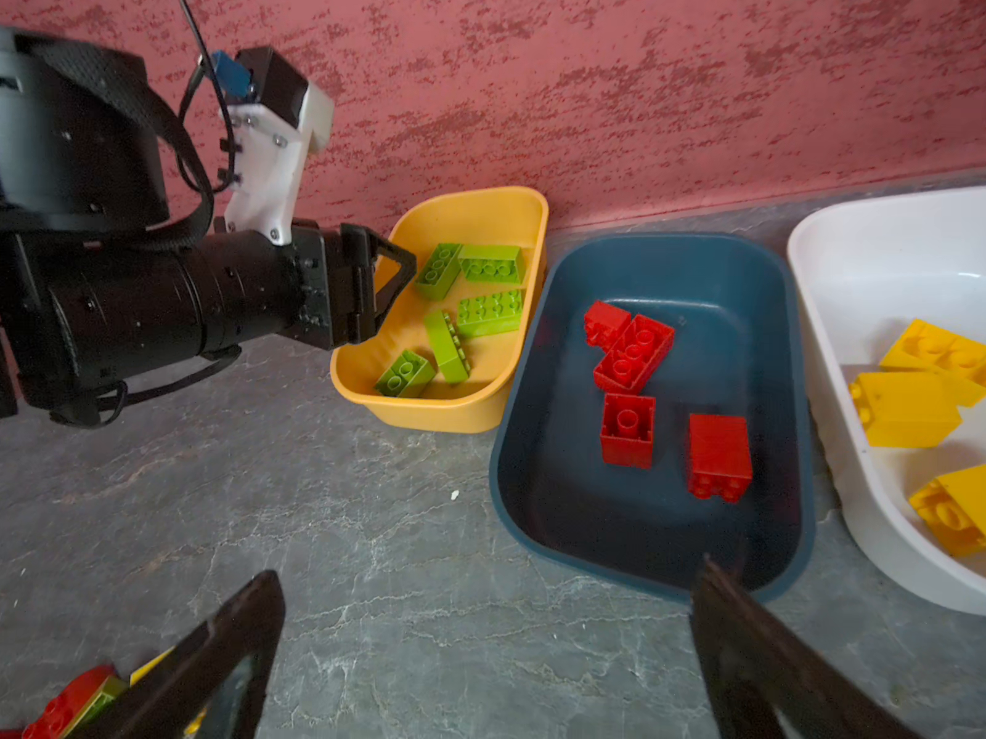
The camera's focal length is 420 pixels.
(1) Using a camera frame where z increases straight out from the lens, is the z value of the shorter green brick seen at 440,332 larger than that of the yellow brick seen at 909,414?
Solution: yes
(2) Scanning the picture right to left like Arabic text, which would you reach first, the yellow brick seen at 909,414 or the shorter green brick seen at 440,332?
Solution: the yellow brick
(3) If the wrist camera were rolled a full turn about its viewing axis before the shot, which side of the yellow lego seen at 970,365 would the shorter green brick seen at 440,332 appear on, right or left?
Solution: left
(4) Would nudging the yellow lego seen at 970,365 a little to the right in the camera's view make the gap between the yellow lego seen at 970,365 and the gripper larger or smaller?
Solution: larger
